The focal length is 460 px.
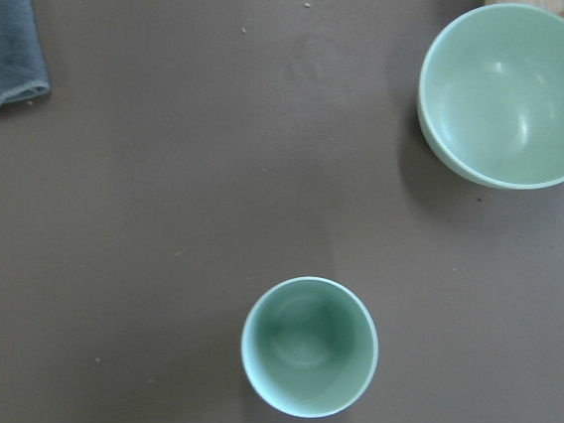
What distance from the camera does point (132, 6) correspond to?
1.253ft

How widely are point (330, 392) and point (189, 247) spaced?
0.148 m

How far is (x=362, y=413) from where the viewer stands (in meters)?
0.332

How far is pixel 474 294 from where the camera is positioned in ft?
1.125

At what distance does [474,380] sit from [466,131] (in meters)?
0.188

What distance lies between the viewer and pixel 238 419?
33.2 cm

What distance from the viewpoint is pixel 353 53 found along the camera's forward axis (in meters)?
0.373

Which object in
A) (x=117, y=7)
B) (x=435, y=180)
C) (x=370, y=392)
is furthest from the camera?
(x=117, y=7)

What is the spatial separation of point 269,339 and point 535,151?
0.795 feet

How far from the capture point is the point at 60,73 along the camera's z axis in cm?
37.4

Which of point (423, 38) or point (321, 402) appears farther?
point (423, 38)

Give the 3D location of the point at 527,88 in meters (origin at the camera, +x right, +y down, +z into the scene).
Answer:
(0.190, -0.095, 0.349)

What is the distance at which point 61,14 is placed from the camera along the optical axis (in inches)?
15.03

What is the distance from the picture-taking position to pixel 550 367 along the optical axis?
1.096ft

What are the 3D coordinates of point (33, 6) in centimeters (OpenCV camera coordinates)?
(-20.6, -17.0, 38.3)

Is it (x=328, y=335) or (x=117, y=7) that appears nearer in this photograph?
(x=328, y=335)

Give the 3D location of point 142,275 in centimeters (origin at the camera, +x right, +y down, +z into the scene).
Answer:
(-10.5, 4.8, 34.9)

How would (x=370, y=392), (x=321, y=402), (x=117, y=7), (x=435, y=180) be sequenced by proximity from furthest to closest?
(x=117, y=7) > (x=435, y=180) > (x=370, y=392) > (x=321, y=402)

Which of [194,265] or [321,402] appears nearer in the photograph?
[321,402]

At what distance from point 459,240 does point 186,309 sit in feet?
0.700

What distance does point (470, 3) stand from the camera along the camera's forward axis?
0.379 meters

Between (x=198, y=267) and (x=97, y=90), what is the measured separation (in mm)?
164

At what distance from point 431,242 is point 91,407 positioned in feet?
0.909
